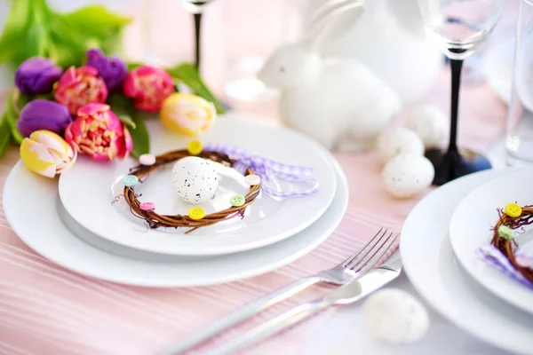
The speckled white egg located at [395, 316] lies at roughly 25 inches from the camera.
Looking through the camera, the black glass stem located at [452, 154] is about 33 inches away.
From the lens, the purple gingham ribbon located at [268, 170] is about 31 inches away.
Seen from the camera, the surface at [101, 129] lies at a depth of 31 inches.
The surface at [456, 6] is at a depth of 31 inches.
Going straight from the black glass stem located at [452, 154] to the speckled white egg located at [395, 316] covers 10 inches.
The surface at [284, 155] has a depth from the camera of 33 inches.
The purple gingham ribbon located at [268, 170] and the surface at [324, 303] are 6 inches apart.
